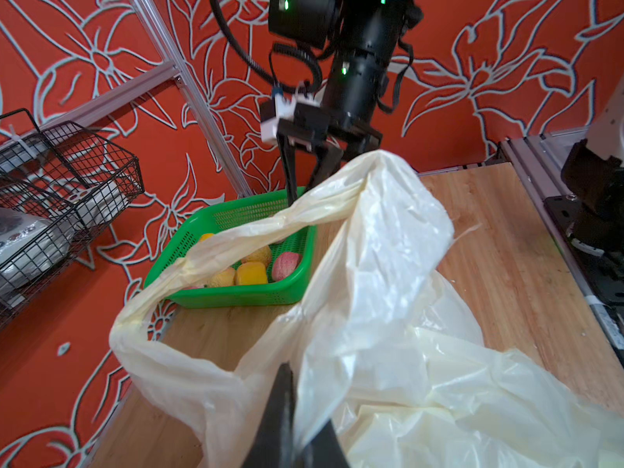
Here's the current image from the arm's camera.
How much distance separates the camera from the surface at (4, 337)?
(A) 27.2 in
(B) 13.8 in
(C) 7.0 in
(B) 13.8 in
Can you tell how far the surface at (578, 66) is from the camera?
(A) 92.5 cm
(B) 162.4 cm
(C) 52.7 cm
(C) 52.7 cm
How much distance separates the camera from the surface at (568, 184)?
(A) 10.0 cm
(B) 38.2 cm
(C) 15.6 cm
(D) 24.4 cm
(B) 38.2 cm
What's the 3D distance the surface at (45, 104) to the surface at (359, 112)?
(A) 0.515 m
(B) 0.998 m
(A) 0.515 m
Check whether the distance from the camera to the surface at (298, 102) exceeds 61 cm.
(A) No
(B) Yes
(A) No
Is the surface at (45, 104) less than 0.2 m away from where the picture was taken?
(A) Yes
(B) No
(B) No
